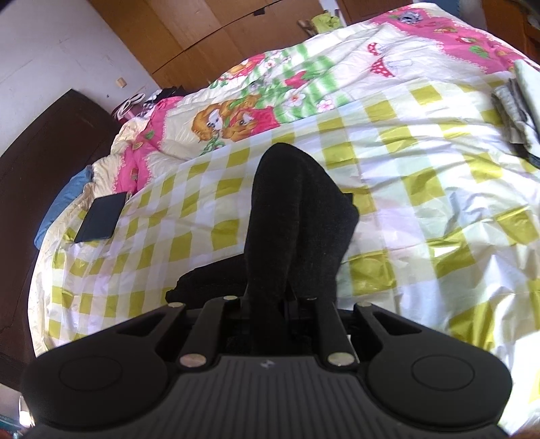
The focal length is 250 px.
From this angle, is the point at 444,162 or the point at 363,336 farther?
the point at 444,162

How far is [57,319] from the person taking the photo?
546 mm

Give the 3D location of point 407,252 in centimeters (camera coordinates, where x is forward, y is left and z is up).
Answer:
(27.4, -17.7, -3.1)

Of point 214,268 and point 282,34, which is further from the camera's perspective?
point 282,34

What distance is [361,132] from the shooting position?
41.4cm

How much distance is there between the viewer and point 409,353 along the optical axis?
0.054 m

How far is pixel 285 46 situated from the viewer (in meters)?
1.712

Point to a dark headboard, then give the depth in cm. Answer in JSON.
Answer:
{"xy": [51, 152], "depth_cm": 87.2}

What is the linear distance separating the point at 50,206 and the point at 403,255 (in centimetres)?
113.2

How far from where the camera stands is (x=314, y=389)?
4.6 cm

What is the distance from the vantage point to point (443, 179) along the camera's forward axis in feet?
0.945

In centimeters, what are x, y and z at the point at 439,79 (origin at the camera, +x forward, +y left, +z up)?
(37.7, -38.0, 31.8)

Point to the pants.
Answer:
(294, 209)

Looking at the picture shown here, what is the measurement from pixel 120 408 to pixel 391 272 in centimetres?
29.8

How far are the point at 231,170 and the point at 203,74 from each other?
191.7 cm

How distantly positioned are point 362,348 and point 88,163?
139.8cm

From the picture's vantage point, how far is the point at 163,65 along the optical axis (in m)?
1.819

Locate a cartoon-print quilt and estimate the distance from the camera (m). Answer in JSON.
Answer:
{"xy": [270, 95], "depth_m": 0.674}

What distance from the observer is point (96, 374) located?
0.146ft

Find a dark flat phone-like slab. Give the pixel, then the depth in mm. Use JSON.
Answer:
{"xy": [100, 218], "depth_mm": 741}

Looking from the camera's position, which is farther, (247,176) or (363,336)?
(247,176)
